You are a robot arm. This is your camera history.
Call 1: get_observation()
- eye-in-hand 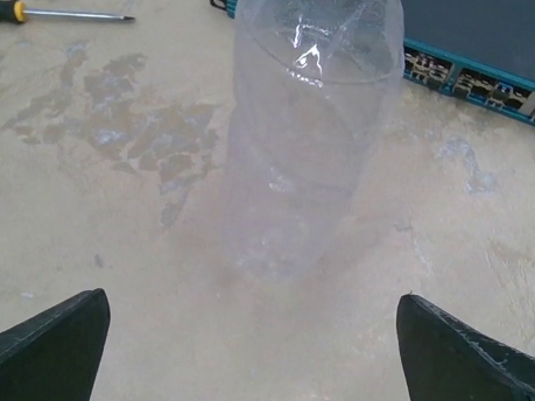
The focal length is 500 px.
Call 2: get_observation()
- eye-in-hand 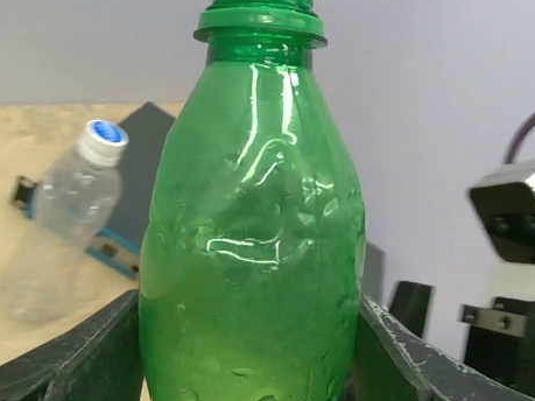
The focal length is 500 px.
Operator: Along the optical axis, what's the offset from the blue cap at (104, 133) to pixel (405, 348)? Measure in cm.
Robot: -27.6
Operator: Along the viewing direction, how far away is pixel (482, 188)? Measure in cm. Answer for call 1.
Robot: 39.9
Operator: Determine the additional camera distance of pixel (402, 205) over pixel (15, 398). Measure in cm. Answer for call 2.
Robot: 71.6
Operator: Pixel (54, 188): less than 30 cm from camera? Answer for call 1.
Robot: no
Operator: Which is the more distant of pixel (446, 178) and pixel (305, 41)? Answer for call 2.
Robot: pixel (446, 178)
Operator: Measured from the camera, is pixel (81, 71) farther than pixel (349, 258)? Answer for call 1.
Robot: yes
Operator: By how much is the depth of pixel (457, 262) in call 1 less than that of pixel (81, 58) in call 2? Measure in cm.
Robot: 33.1
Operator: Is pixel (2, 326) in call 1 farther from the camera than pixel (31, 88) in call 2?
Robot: no
